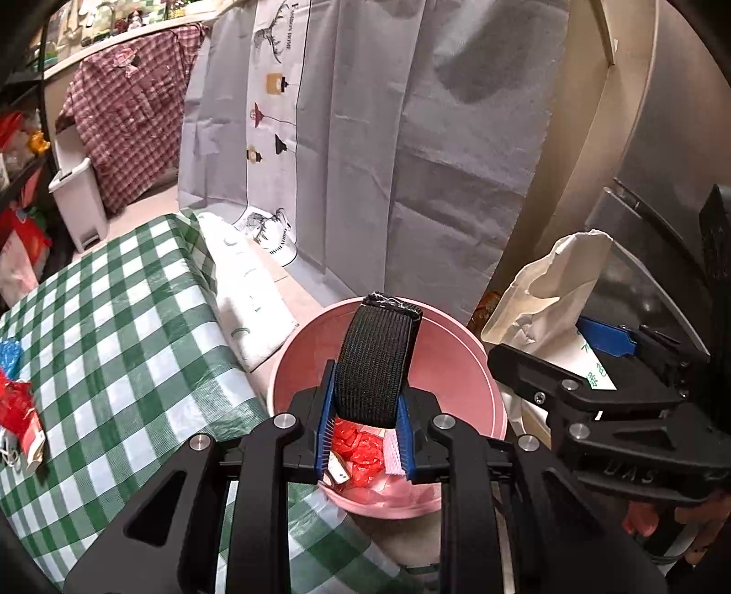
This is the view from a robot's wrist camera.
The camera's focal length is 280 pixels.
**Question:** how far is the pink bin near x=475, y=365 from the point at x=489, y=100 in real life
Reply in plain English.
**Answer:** The distance from the point at x=489, y=100 to the pink bin near x=475, y=365 is 11.6 inches.

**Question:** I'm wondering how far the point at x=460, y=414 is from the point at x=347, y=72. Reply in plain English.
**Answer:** The segment joining the point at x=347, y=72 and the point at x=460, y=414 has a length of 20.7 inches.

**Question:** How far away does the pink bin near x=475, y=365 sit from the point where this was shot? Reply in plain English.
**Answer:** From where the picture was taken, the pink bin near x=475, y=365 is about 12.0 inches away.

